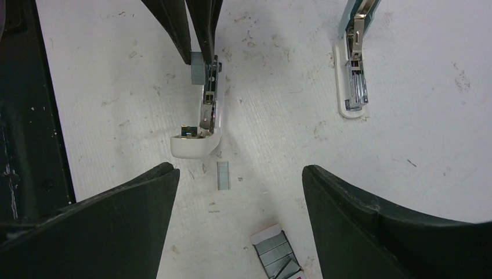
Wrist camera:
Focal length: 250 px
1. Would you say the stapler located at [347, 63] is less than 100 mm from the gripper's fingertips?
No
